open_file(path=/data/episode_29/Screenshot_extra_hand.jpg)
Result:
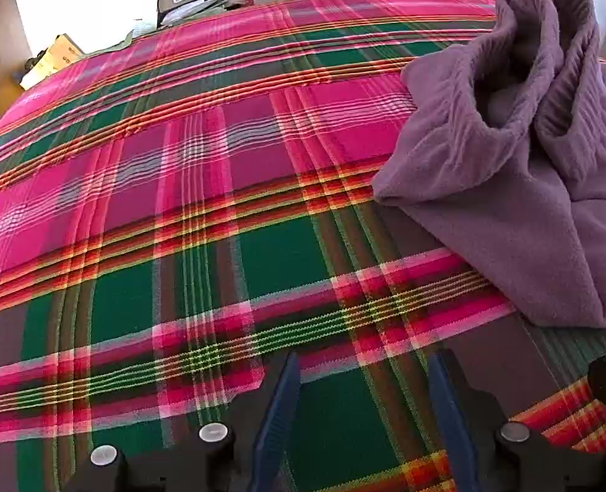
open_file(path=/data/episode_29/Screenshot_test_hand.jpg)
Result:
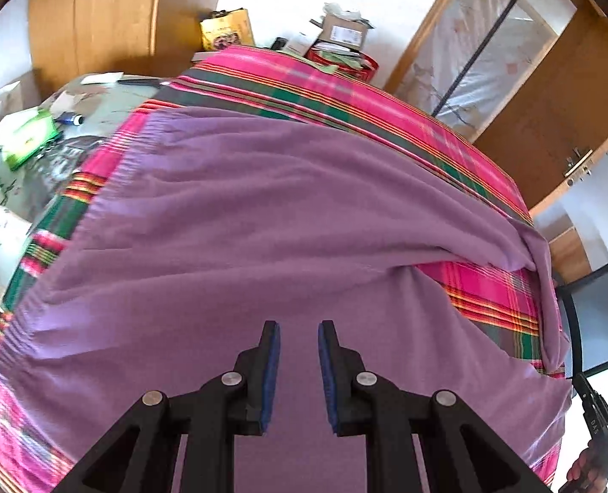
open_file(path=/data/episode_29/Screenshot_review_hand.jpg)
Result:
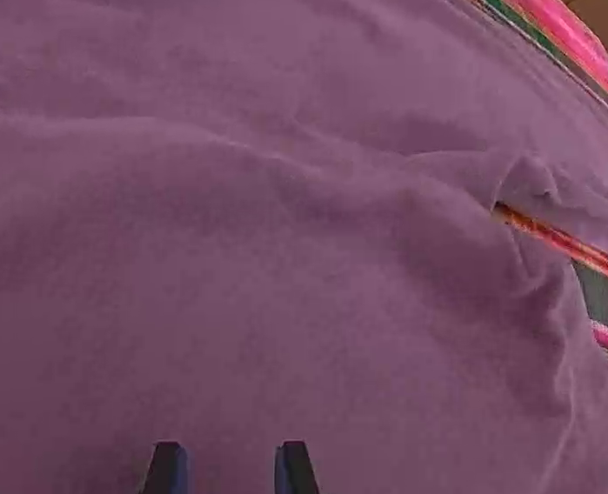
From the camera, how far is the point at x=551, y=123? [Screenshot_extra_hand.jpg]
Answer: approx. 140 mm
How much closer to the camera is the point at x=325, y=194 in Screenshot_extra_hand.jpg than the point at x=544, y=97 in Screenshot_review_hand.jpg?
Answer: 153 mm
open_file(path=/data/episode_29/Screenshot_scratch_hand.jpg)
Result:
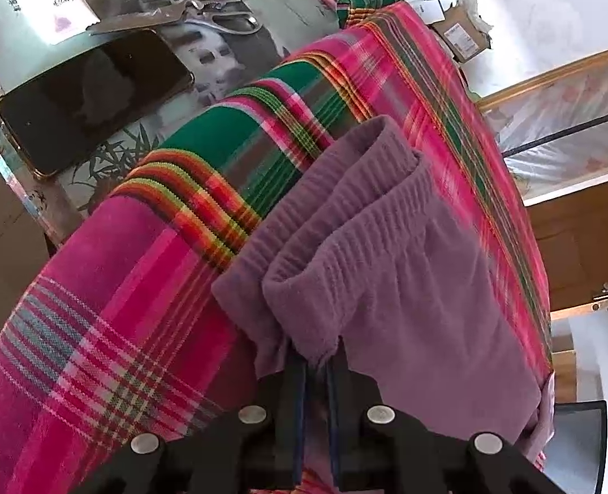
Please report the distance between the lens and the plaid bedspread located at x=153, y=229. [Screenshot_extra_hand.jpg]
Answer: approx. 189 mm
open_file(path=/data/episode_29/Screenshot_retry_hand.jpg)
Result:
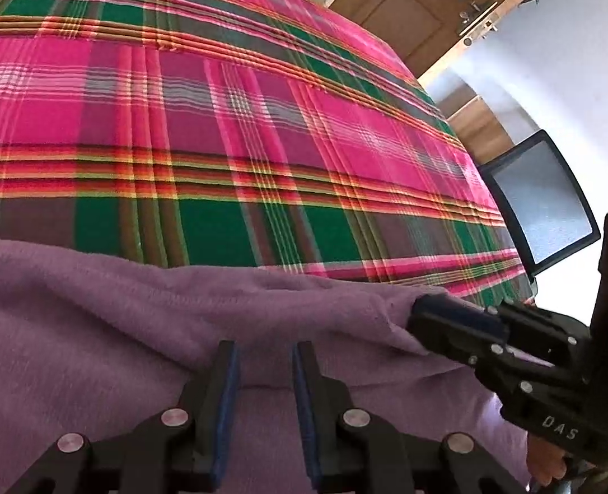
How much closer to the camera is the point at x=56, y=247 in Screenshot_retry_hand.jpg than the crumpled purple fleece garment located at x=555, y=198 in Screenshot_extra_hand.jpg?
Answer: 26 mm
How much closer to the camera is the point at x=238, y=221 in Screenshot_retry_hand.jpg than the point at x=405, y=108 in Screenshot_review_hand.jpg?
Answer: 64 mm
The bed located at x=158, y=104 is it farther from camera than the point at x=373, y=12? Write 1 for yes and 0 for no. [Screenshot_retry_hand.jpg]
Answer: 0
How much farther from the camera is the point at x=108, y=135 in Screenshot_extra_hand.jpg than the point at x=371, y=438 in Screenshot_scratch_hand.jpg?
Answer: 197 mm
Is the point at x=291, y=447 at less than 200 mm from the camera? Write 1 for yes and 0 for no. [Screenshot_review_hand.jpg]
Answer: 1
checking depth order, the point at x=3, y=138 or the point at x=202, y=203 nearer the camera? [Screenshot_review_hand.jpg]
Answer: the point at x=3, y=138
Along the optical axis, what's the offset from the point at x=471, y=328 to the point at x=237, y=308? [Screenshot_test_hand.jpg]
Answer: approx. -55 mm
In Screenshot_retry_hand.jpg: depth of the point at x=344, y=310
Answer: approx. 147 mm
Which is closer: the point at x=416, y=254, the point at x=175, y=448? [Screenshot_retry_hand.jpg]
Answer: the point at x=175, y=448
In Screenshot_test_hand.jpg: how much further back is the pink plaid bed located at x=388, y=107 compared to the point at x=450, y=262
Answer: approx. 159 mm
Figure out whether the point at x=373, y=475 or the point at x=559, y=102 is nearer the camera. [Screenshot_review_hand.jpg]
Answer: the point at x=373, y=475
